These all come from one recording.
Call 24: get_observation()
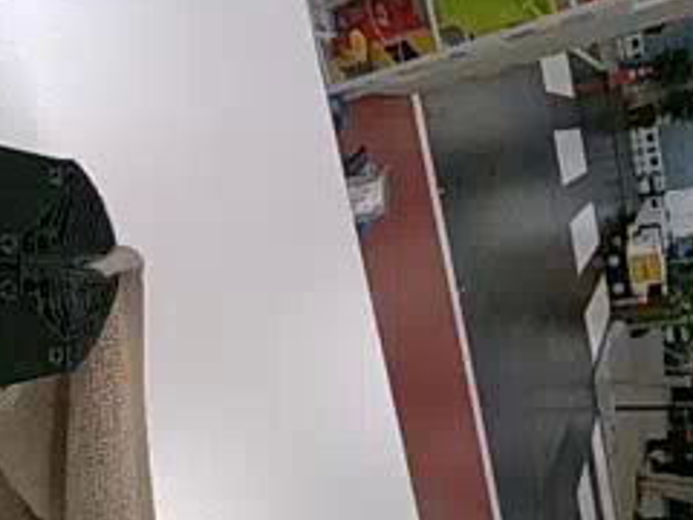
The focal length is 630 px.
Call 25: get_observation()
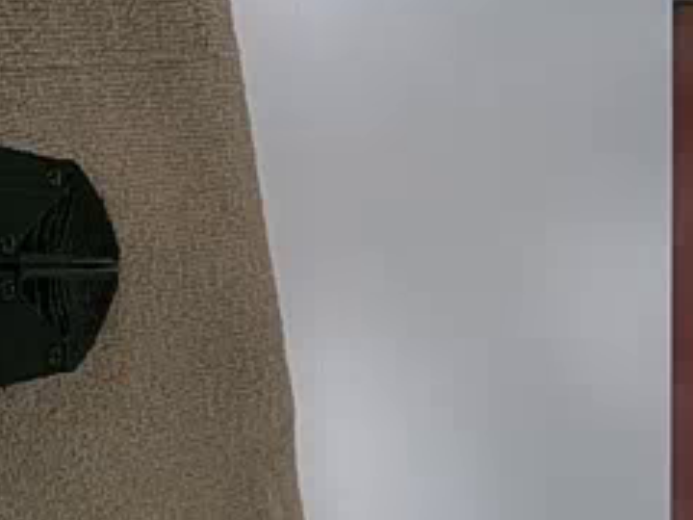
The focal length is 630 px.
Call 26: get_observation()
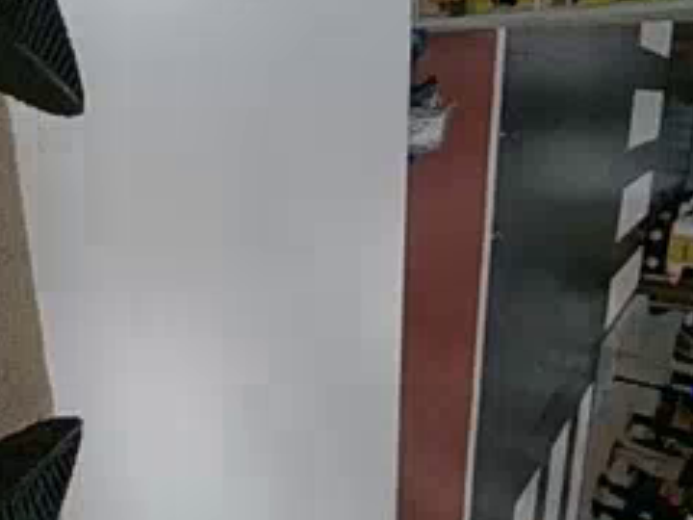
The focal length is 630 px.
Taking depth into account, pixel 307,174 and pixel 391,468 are 0.35 m apart.
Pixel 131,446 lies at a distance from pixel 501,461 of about 3.83 m.
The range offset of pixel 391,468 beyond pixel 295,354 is 0.18 m.
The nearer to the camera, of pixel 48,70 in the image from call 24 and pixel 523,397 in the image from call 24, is pixel 48,70 in the image from call 24.
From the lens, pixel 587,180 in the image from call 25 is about 0.40 m away.
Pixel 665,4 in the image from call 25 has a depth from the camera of 0.45 m.
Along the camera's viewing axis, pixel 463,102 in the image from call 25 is 0.32 m out.
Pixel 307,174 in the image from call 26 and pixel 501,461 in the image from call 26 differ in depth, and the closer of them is pixel 307,174 in the image from call 26.
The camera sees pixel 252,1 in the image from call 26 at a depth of 0.38 m.
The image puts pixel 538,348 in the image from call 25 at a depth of 0.38 m.
